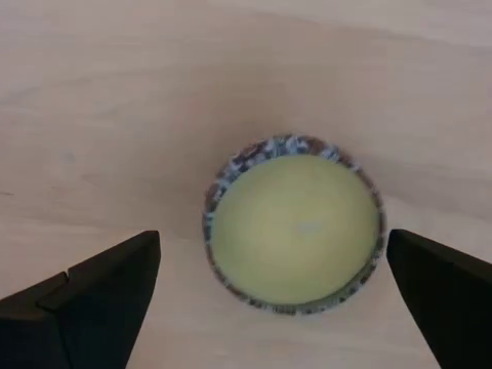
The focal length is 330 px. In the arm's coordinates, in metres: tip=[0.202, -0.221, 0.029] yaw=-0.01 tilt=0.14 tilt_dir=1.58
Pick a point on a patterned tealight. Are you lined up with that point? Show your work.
Patterned tealight: at (294, 219)
Where the gripper would land: (272, 239)
Offset right in the image: about 0.008 m
Offset up in the image: about 0.007 m
Image right, in the arm's axes = (cos(yaw), sin(yaw)) = (cos(-0.01), sin(-0.01)) = (1.000, -0.010)
Image up, in the arm's axes = (-sin(yaw), cos(yaw)) = (0.010, 1.000)
Move = offset right * image right + offset up * image up = 0.008 * (1.000, -0.010) + 0.007 * (0.010, 1.000) = (0.008, 0.007) m
Target = tip + move = (0.202, -0.221) + (0.008, 0.007) = (0.210, -0.214) m
Length of the move = sqrt(0.008^2 + 0.007^2) = 0.011 m
Lined up (within 0.02 m)? 0.011 < 0.02, so yes
